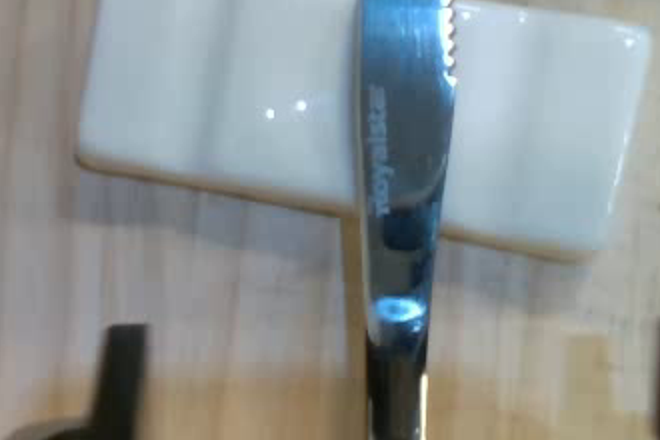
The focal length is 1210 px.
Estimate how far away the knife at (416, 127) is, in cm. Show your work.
Actual size ≈ 1.7 cm
Edge pixels: (360, 126), (450, 128)
Size in the image = sqrt((450 - 360)^2 + (128 - 126)^2) = 90 px
Distance from the camera = focal length * actual size / size in the image = 1210 * 1.7 / 90 = 22.9 cm
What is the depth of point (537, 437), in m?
0.24
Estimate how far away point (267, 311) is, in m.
0.25
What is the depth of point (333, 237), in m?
0.25
